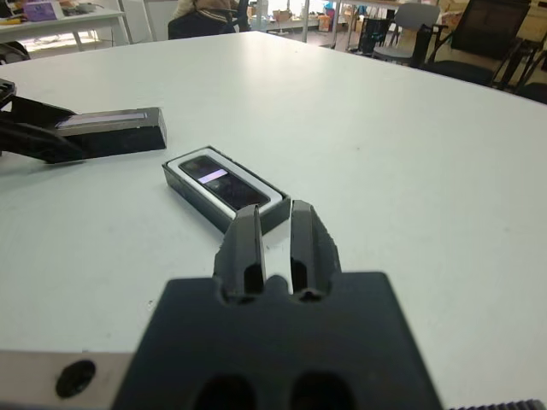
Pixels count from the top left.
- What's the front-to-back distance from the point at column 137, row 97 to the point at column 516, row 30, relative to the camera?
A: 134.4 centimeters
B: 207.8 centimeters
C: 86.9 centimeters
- A
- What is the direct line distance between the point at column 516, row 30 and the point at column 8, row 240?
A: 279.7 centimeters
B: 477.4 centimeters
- A
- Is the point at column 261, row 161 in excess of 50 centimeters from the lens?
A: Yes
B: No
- B
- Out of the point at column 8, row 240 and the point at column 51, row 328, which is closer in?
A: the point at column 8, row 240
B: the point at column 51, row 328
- B
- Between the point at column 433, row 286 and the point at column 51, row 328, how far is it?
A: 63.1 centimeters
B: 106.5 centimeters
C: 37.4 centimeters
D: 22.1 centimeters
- D
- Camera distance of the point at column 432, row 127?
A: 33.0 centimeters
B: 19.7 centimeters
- A
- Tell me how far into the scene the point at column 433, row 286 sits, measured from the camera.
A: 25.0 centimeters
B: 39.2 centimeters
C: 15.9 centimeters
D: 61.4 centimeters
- C
